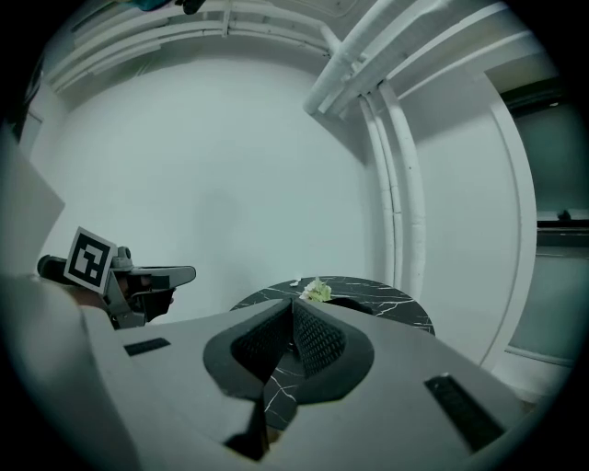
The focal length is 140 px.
Order the surface at 349,140 and the surface at 395,284 by distance to the camera: which is closest?
=> the surface at 395,284
Give me the depth of the surface at 209,164. Round it.
=> around 27 in
Give me the depth of the surface at 283,235. Round it.
=> around 34 in
Tell me whether the surface at 320,220 is closer to the camera than the surface at 251,210.
=> no
What's the depth to the surface at 225,239? Round it.
=> around 29 in
